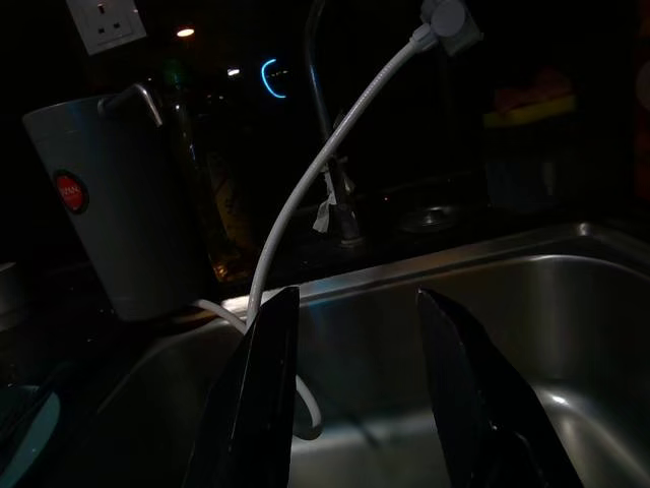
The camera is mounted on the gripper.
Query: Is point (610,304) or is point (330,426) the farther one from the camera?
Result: Farther: point (330,426)
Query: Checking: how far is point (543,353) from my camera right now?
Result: About 43.0 cm.
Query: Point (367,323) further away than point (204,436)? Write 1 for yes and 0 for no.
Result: 1
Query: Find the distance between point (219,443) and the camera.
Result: Maybe 6.2 cm.
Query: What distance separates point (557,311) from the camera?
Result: The camera is 41.3 cm from point (557,311).
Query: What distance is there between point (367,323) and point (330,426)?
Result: It comes to 13.3 cm.
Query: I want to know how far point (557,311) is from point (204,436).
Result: It's about 43.3 cm.
